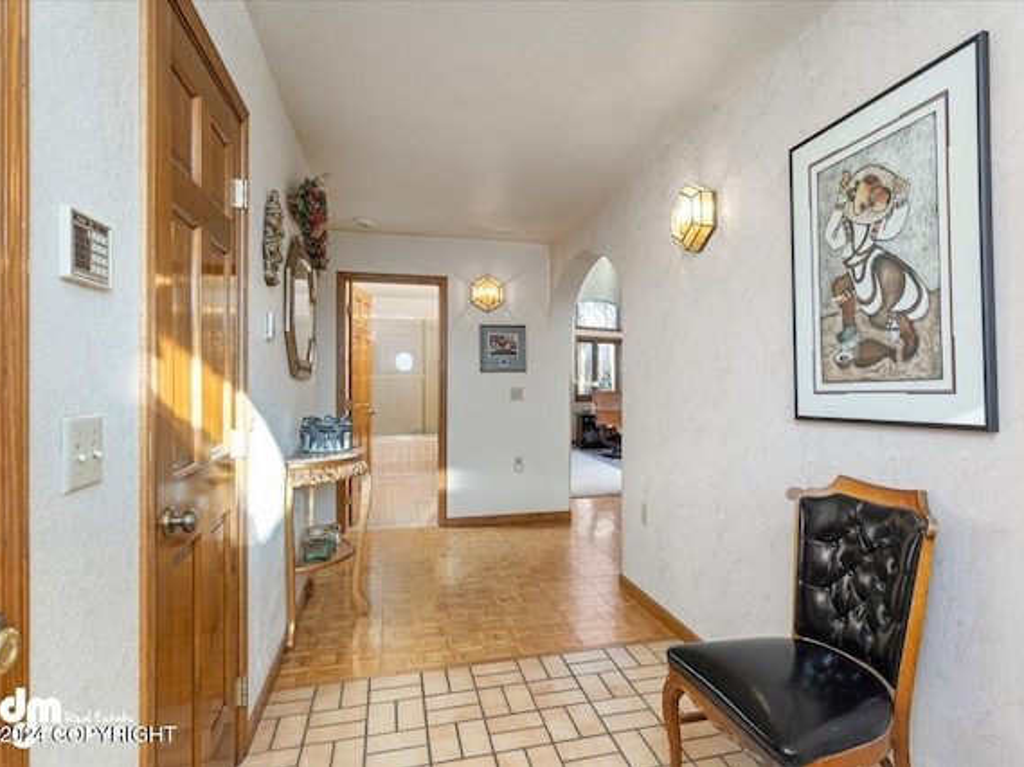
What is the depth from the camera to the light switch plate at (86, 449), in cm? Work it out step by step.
Opposite edges: (82, 415), (84, 488)
Actual span across the line of sight ≈ 11.3 cm
Apparent span = sqrt((84 - 82)^2 + (488 - 415)^2) = 73 px
Focal length ≈ 570 px
Depth = focal length * actual span / apparent span = 570 * 11.3 / 73 = 88.2 cm
